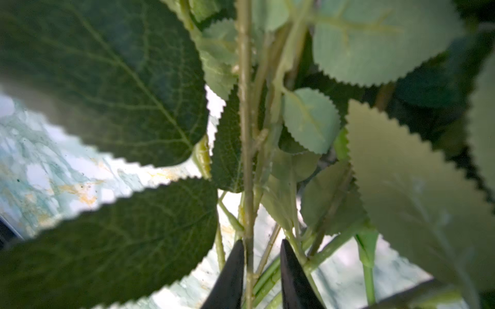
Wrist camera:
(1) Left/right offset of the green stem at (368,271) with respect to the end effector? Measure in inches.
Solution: Right: 2.8 inches
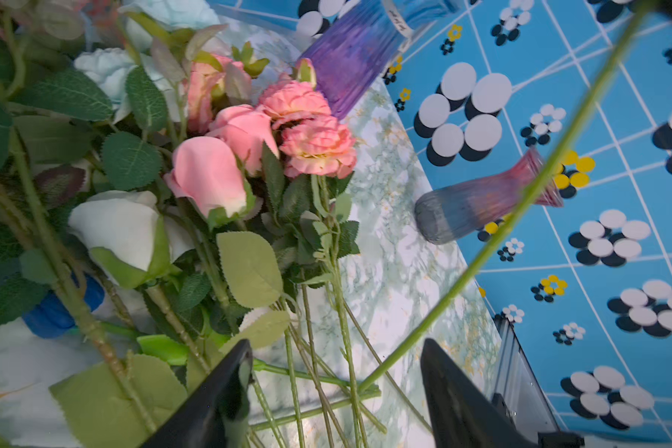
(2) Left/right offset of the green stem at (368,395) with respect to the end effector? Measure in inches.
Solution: Right: 1.7 inches
